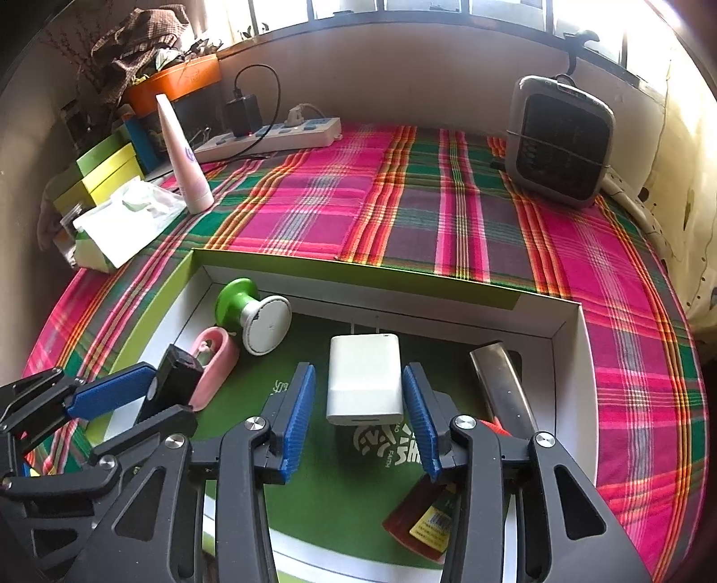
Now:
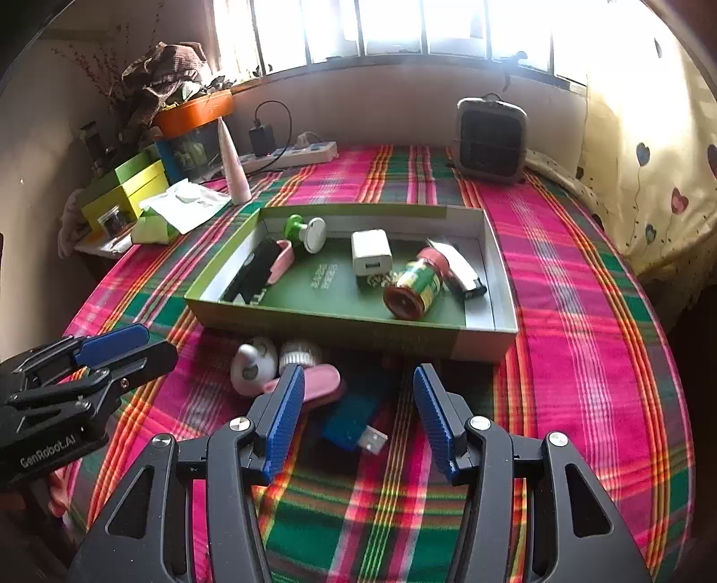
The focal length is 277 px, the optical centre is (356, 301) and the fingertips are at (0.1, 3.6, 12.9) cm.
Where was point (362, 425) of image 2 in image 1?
out of view
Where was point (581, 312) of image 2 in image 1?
[649, 474]
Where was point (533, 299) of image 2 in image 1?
[605, 464]
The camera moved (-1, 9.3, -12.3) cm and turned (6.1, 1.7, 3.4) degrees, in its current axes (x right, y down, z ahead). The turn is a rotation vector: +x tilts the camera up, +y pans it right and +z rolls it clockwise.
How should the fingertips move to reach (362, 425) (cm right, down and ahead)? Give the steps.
In image 1: out of view, so can't triangulate
Estimated depth ≈ 13.8 cm
Right of the camera ≈ 0.3 cm
Down from the camera ≈ 6.7 cm
Offset = (right, down, depth) − fingertips = (0.3, 6.7, 13.8) − (0.1, 3.6, 12.9) = (0.2, 3.1, 0.9) cm
Between the fingers? no
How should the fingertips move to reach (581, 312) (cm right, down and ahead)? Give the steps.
In image 1: (649, 474)
Lens distortion: too large to triangulate
Estimated depth ≈ 18.2 cm
Right of the camera ≈ 19.6 cm
Down from the camera ≈ 1.0 cm
Offset = (right, down, depth) − fingertips = (19.6, 1.0, 18.2) − (0.1, 3.6, 12.9) = (19.5, -2.6, 5.3) cm
Between the fingers? no
